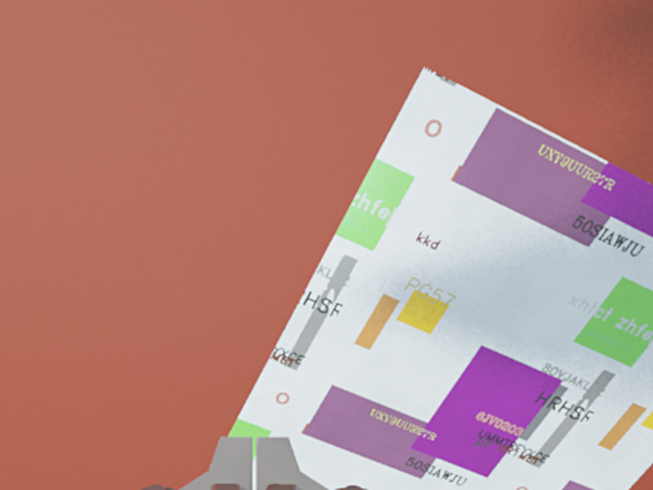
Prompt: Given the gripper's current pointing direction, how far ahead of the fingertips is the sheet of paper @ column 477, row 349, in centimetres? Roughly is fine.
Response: 13 cm in the pointing direction.

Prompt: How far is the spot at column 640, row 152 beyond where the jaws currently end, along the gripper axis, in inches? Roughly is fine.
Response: Still 5 in.

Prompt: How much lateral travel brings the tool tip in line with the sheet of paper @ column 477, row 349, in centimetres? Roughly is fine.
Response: My estimate is 11 cm right.

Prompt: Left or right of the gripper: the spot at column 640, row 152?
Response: Right, that's it.

